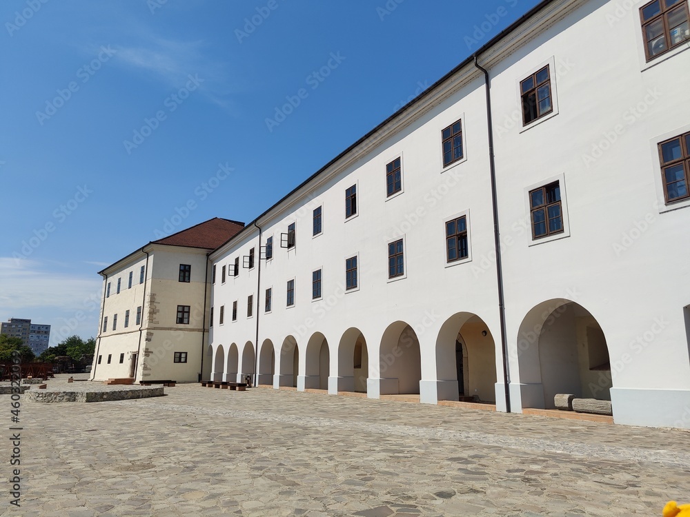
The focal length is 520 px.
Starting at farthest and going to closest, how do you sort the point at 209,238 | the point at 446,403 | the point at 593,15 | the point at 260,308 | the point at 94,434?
the point at 209,238 → the point at 260,308 → the point at 446,403 → the point at 593,15 → the point at 94,434

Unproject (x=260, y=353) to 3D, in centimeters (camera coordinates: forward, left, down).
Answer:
(2927, 474, 532)

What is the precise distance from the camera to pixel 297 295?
2517 cm

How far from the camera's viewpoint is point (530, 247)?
13023 mm

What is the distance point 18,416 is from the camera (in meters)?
13.7

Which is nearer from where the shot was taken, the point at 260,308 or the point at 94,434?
the point at 94,434

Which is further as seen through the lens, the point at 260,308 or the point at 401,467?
the point at 260,308

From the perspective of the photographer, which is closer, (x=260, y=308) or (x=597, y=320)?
(x=597, y=320)

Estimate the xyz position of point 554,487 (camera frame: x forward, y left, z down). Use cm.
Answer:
(547, -220, 241)

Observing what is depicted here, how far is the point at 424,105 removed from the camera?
1755 cm

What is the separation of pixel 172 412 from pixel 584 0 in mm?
14827

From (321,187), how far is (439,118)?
8368 millimetres

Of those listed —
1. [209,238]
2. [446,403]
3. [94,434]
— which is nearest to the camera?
[94,434]

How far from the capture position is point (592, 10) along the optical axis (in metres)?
12.2

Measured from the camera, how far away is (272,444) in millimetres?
8359

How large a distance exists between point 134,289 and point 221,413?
99.4ft

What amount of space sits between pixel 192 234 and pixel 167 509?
3871 centimetres

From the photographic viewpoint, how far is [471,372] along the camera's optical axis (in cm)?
1816

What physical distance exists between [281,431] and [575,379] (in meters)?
8.41

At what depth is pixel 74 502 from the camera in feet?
16.5

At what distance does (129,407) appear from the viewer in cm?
1645

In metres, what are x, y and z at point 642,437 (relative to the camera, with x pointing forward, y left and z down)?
(8.80, -5.02, 3.02)

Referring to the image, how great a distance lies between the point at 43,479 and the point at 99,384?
110 ft
